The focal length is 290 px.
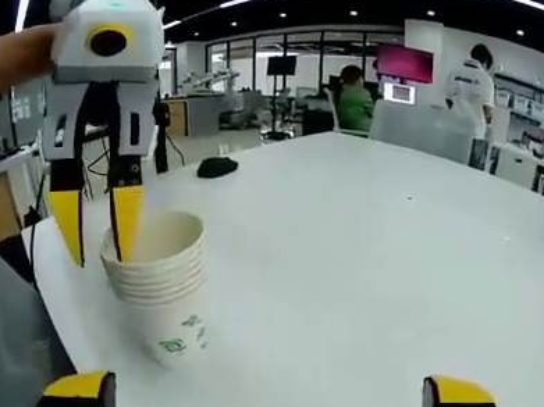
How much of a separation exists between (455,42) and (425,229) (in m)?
4.947

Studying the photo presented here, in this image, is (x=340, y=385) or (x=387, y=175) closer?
(x=340, y=385)

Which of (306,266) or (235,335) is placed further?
(306,266)

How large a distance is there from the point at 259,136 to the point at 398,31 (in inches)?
127.80

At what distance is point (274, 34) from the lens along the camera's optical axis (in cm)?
502.0

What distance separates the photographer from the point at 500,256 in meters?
0.376

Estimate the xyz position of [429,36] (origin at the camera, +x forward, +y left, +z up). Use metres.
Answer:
(3.719, -2.523, 2.801)

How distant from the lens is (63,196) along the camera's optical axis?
0.499ft

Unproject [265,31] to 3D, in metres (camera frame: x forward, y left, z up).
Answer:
(5.006, 0.118, 3.377)

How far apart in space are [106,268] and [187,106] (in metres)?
4.750

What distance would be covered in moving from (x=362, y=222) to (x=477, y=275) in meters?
0.205

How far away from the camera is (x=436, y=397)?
0.072 metres

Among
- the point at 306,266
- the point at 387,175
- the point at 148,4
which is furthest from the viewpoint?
the point at 387,175

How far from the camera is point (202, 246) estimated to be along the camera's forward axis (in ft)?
0.608

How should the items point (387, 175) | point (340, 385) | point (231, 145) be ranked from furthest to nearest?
point (231, 145) → point (387, 175) → point (340, 385)

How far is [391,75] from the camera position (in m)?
2.601

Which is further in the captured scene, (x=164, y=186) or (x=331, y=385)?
(x=164, y=186)

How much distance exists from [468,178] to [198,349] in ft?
2.995

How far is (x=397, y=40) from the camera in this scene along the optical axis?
14.303 feet

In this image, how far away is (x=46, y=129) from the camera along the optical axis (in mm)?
151

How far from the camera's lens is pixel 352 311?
275 mm

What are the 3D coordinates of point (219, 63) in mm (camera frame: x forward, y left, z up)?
(5265, 1013, 2798)

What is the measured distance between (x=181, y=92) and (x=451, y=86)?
14.306 ft
